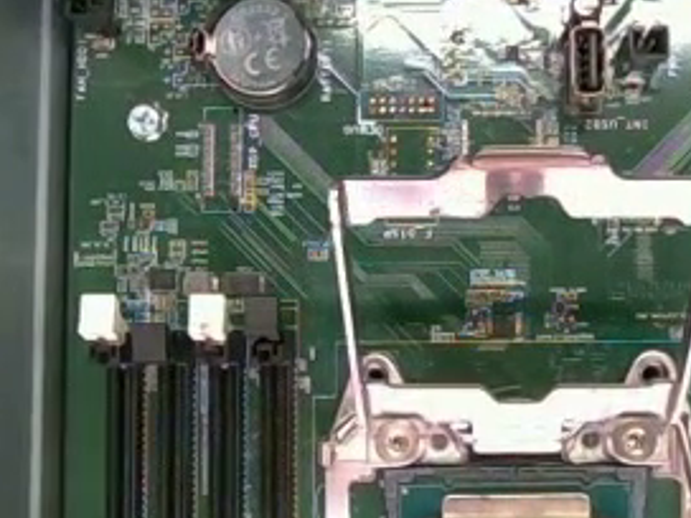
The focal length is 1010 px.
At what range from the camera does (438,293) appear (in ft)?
0.66

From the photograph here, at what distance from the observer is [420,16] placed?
0.21 m

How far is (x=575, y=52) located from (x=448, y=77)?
27 mm

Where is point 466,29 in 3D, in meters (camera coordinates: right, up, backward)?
(0.025, 0.047, -0.205)

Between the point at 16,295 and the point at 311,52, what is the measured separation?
2.90 inches

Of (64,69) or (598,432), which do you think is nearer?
(598,432)

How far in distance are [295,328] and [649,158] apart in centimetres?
7.9

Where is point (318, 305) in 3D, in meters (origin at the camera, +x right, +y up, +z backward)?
(-0.005, -0.009, -0.206)

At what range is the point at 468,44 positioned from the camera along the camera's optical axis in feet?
0.67

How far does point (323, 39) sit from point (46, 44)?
0.06 m

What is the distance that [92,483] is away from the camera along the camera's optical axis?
0.21 meters

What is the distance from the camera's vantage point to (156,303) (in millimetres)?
210

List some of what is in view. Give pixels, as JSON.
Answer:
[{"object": "cpu cover", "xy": [529, 181]}]

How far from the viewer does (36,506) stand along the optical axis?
20.3 centimetres

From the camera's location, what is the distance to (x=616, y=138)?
200 mm

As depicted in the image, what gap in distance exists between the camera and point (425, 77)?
8.10 inches
